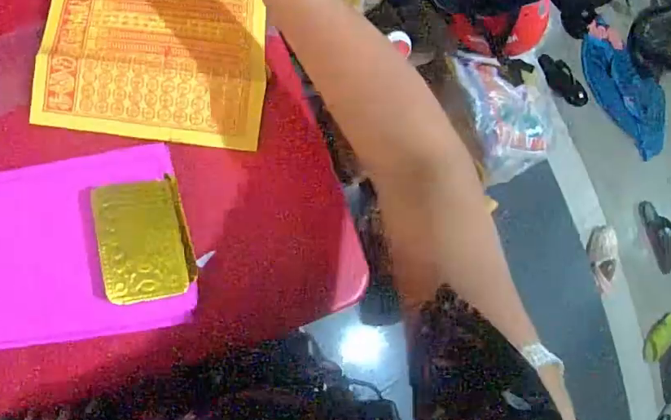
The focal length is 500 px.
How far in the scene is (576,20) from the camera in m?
1.56

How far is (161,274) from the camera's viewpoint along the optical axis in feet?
1.21

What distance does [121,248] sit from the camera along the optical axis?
351 mm

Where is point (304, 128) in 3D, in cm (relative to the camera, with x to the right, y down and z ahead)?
(-2.8, -7.4, 45.6)

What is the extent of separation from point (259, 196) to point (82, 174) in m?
0.15

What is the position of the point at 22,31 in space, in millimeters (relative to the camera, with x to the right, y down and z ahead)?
(-281, -168, 375)

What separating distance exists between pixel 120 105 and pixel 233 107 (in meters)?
0.10

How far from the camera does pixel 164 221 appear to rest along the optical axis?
0.38 meters

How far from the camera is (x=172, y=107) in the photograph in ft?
1.34

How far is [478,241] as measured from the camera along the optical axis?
0.33m

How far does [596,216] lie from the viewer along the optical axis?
4.765ft

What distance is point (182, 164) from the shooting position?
416 mm

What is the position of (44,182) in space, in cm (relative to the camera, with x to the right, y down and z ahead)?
(-23.4, -2.2, 35.7)

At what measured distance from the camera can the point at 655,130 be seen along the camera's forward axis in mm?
1697
